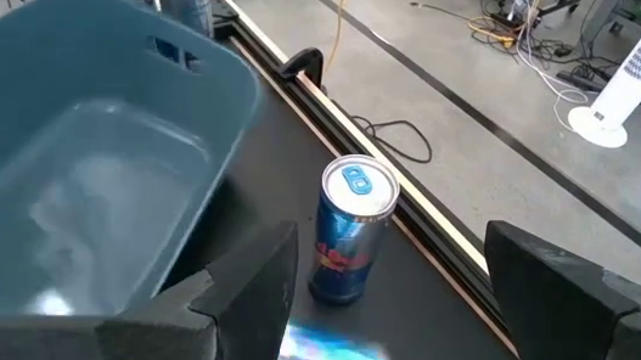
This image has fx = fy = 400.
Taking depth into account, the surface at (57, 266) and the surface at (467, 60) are 90 inches apart.
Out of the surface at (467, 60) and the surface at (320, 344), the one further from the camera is the surface at (467, 60).
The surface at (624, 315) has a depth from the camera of 2 inches.
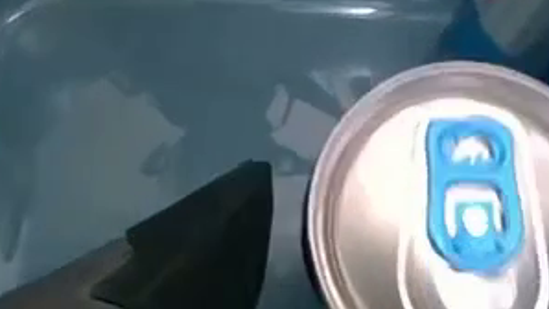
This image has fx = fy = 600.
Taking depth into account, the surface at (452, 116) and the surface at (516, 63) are 4 inches apart.
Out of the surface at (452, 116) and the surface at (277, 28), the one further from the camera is the surface at (277, 28).
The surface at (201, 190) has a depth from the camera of 4 inches.
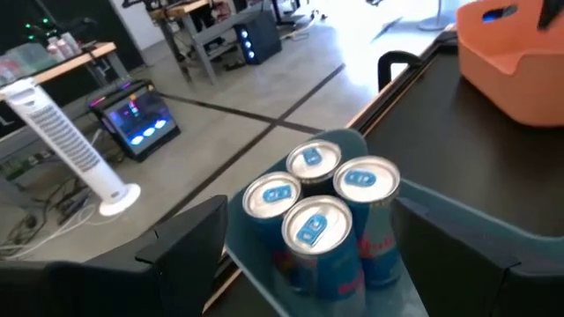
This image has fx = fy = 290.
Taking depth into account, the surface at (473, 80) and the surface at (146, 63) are 200 inches apart.
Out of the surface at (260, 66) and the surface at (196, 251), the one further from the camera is the surface at (260, 66).
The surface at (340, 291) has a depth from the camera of 9 inches.
